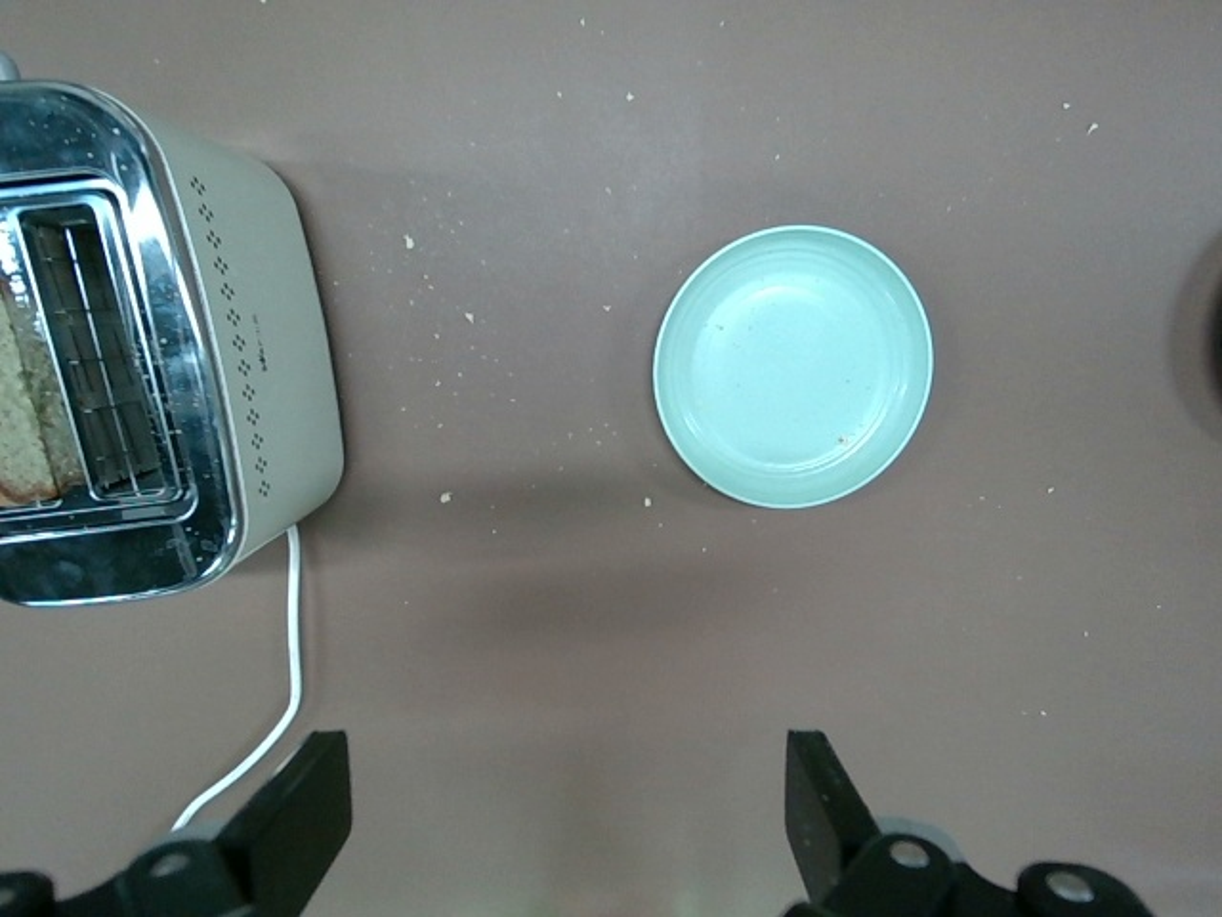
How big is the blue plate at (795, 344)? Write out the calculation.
Actual span ≈ 19.6 cm
Edges: (667, 429), (918, 303)
Span in pixels = √((918 - 667)² + (429 - 303)²) = 281 px
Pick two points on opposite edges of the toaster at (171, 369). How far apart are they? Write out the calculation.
Actual span ≈ 23.3 cm
Edges: (171, 127), (171, 593)
Span in pixels = 593 - 127 = 466 px
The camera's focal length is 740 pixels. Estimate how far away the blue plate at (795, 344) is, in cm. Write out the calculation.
Distance from the camera = focal length · actual span / span in pixels = 740 · 19.6 / 281 = 51.6 cm
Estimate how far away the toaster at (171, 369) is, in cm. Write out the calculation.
Distance from the camera = focal length · actual span / span in pixels = 740 · 23.3 / 466 = 37.0 cm
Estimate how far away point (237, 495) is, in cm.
37.5
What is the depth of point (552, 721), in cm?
59.6
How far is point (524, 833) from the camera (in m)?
0.618
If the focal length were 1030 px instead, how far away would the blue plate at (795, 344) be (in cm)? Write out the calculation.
Distance from the camera = focal length · actual span / span in pixels = 1030 · 19.6 / 281 = 71.8 cm
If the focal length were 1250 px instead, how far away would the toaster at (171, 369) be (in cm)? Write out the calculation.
Distance from the camera = focal length · actual span / span in pixels = 1250 · 23.3 / 466 = 62.5 cm
